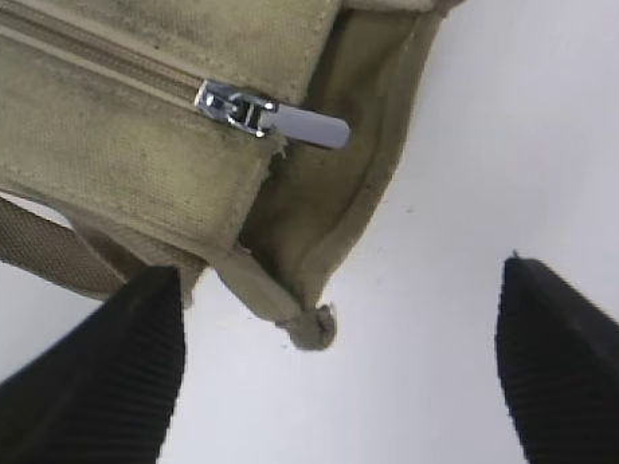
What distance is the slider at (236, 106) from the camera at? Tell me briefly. About 18.0 centimetres from the camera.
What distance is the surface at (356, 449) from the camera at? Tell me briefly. About 35.9 centimetres from the camera.
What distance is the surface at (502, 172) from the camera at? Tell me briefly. About 33.8 centimetres from the camera.
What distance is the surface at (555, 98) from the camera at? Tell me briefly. About 33.2 centimetres from the camera.
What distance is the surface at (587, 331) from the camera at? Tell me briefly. About 9.1 centimetres from the camera.
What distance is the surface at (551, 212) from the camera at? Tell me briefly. About 33.8 centimetres from the camera.
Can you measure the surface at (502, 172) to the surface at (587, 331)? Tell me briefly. Roughly 25.9 centimetres.
